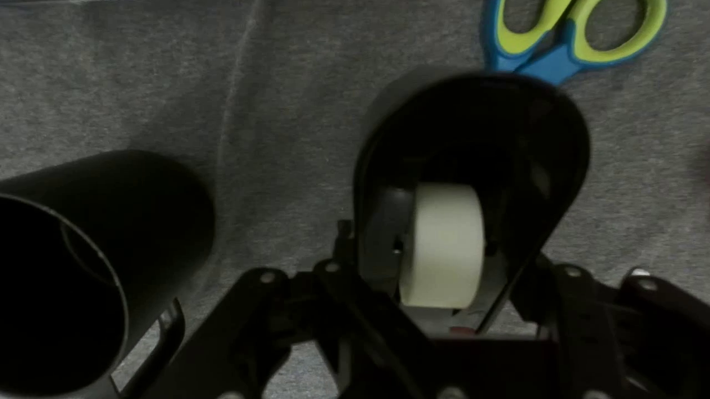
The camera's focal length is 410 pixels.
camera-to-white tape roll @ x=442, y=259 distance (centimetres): 11.7
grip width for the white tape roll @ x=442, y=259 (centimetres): 2.1
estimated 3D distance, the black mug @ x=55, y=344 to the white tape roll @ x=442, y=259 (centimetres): 17.5
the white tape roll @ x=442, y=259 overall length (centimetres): 3.8
